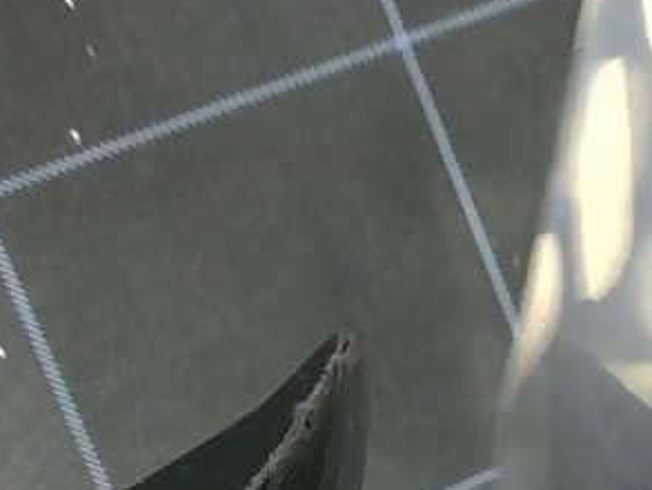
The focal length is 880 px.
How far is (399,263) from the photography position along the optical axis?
0.21m

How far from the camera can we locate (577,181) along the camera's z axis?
8.50 inches

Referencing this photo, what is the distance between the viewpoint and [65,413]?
0.21 m

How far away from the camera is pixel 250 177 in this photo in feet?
0.70

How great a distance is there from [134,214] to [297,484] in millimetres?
132

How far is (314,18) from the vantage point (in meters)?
0.21

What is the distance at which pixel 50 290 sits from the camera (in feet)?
0.69

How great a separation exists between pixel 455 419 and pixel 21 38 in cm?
13.5

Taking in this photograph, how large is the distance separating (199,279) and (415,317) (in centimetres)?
5.2

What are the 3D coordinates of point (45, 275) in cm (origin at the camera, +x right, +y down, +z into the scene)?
(-6.3, 0.7, 21.2)

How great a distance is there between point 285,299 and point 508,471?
7.1cm

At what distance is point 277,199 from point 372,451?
6.5 cm

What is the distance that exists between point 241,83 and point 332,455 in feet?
0.40

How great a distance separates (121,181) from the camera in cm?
21.2

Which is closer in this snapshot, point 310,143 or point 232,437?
point 232,437

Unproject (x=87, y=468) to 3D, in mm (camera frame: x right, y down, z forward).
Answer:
(-54, 52, 212)

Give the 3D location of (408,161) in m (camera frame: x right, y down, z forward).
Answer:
(0.020, -0.020, 0.215)

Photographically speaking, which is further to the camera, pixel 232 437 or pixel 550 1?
pixel 550 1

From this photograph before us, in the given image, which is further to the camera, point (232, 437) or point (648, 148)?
point (648, 148)

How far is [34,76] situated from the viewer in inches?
8.31

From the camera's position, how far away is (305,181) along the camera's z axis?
214 millimetres
